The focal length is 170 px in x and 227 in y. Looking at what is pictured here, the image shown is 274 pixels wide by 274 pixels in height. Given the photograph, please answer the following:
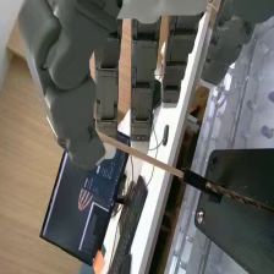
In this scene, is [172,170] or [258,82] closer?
[172,170]

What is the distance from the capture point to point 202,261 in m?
0.198

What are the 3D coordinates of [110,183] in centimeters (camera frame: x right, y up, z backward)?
(-14.6, -18.2, -87.2)

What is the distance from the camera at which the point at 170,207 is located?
193.1cm

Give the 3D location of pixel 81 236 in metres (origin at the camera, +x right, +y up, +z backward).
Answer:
(-0.299, -0.394, -0.869)

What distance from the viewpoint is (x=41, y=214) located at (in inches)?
95.86

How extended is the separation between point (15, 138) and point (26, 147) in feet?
0.591

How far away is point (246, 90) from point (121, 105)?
238.0 centimetres

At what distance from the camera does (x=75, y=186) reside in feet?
2.874

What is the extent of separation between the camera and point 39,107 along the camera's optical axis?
8.324ft

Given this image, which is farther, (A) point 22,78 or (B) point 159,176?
(A) point 22,78

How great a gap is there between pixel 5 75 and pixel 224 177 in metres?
3.155

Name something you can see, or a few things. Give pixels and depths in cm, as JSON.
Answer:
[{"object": "chopstick", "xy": [143, 157], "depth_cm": 15.9}, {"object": "black plate", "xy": [242, 184], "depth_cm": 13.9}]

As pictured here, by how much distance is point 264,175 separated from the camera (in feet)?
0.401

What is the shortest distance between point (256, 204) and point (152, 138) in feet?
2.452

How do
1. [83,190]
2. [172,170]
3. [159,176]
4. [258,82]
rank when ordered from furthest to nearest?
[83,190] > [159,176] > [258,82] > [172,170]

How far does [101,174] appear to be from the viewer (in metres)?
0.874

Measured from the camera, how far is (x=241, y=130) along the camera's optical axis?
0.194 metres
